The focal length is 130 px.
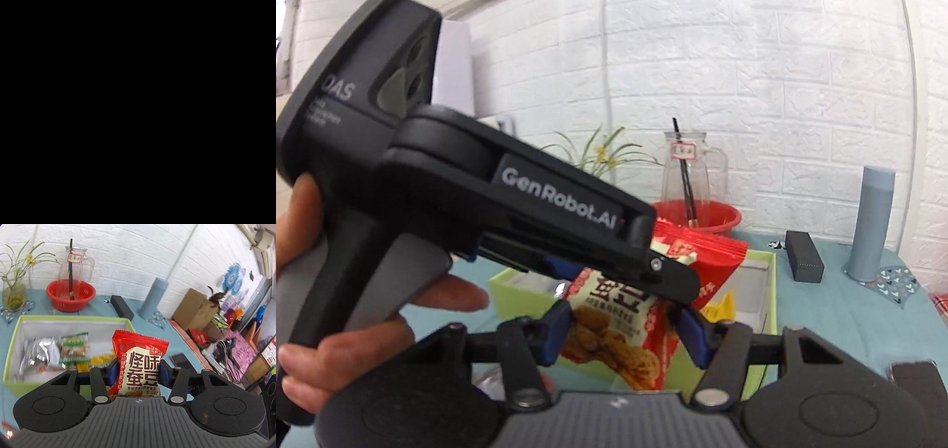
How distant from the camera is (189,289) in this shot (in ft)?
2.567

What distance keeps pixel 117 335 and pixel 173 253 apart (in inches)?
23.98

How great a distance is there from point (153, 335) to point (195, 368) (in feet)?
0.675

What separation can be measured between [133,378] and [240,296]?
1.735 meters

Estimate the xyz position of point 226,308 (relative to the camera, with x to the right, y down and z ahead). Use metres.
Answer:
(0.995, -0.265, 1.242)

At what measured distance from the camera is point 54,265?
0.376 m

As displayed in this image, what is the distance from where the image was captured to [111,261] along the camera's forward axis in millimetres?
480

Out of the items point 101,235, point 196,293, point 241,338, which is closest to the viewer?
point 101,235

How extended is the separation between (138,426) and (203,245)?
2.762 ft

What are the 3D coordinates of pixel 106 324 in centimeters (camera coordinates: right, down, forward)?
(-8.8, -1.9, 32.3)

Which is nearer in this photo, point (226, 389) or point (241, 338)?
point (226, 389)

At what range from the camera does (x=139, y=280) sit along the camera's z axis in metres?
0.606

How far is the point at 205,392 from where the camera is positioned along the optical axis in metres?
0.062

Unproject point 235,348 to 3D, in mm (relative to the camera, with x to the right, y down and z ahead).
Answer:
(1027, 184, 1114)

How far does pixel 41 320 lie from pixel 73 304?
15.3cm

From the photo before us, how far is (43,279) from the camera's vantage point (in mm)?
384

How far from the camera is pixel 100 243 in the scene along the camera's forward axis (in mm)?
399

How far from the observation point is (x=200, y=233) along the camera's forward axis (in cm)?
49.8

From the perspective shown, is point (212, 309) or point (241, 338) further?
point (241, 338)

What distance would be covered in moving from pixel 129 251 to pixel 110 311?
10.79 inches

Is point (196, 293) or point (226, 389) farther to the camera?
point (196, 293)

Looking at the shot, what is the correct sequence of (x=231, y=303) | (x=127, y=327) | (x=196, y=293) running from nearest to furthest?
1. (x=127, y=327)
2. (x=196, y=293)
3. (x=231, y=303)

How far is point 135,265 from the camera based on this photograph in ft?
1.763
